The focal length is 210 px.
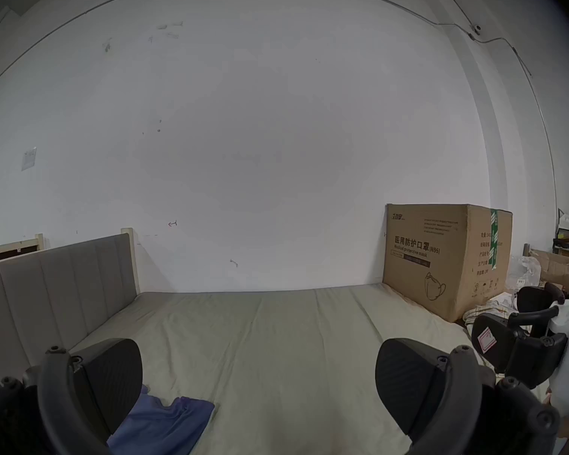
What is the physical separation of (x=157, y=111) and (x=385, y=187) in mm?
1428

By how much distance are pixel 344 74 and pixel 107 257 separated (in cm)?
168.7

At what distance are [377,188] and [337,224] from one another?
349mm

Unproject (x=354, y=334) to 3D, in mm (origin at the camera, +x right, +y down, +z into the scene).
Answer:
(263, 377, 686)

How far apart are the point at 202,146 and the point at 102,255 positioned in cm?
74.1

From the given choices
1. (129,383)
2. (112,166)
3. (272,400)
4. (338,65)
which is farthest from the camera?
(338,65)

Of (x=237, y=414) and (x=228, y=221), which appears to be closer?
(x=237, y=414)

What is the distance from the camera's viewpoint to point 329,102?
113.8 cm

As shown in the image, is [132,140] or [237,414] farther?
[132,140]

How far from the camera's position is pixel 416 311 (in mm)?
816

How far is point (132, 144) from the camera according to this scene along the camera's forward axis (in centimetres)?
95.9

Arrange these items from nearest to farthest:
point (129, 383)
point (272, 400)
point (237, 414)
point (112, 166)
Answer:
point (129, 383), point (237, 414), point (272, 400), point (112, 166)

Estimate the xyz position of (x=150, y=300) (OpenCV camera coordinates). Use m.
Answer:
(-0.683, 0.372, 0.909)

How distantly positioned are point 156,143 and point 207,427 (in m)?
1.262

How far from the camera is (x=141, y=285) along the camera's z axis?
1.014 metres

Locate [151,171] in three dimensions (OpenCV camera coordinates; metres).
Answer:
(-0.719, -0.324, 0.994)

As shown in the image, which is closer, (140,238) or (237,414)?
(237,414)

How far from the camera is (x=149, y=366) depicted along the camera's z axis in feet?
1.430

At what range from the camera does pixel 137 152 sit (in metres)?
0.970

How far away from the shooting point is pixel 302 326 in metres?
0.751

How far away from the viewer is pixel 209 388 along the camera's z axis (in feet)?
1.325

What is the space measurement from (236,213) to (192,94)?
0.756 metres

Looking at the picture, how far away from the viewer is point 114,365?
0.050 meters
